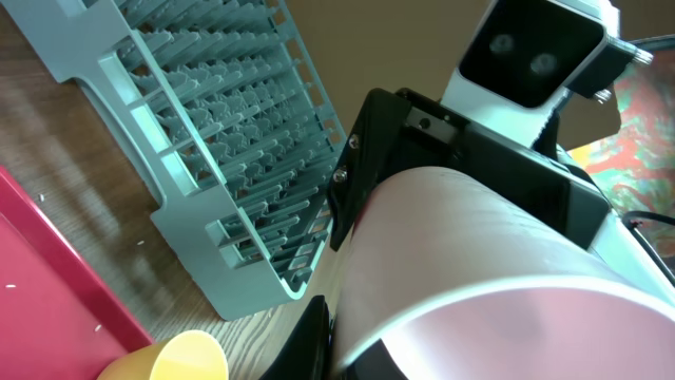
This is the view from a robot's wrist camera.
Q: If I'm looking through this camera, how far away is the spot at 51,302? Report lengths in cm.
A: 26.5 cm
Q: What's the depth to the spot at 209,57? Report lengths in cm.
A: 51.6 cm
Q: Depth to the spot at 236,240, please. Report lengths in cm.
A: 36.8 cm
